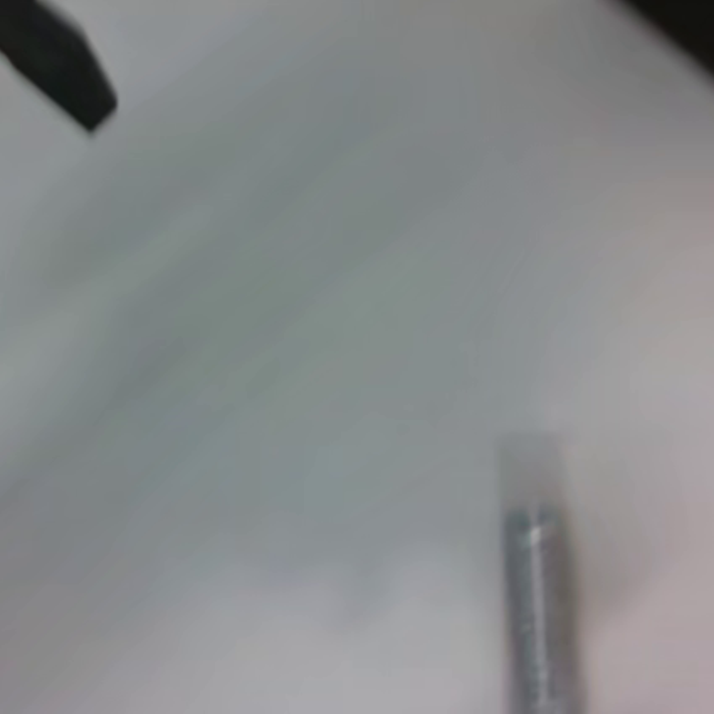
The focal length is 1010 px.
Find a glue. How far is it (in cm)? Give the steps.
Location: (533, 588)
Endpoints: (504, 577), (574, 573)
Span in pixels = sqrt((574 - 504)^2 + (577 - 573)^2) = 70 px
True span ≈ 1.6 cm
Distance = focal length * true span / span in pixels = 1010 * 1.6 / 70 = 23.1 cm
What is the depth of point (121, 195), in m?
0.297
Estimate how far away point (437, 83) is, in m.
0.278
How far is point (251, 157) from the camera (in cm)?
28.8
